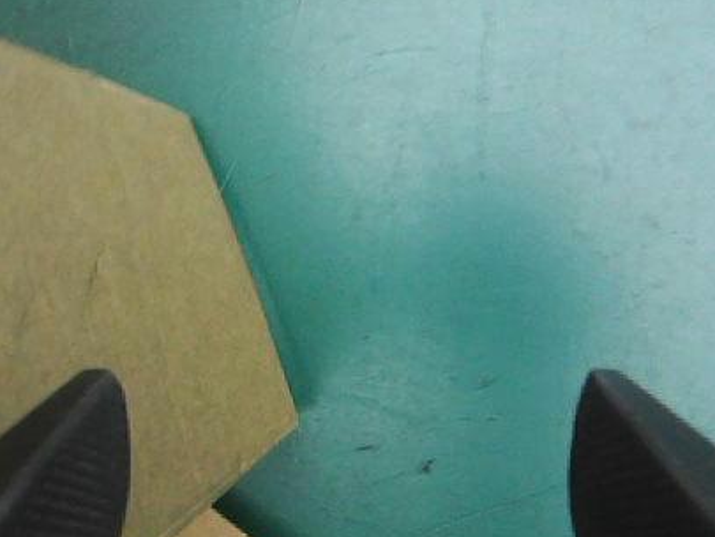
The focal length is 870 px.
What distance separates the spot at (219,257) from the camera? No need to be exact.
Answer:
around 25 centimetres
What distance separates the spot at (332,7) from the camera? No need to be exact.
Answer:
around 26 centimetres
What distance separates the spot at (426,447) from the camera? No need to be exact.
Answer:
around 27 centimetres
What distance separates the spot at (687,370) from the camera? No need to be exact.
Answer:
around 26 centimetres
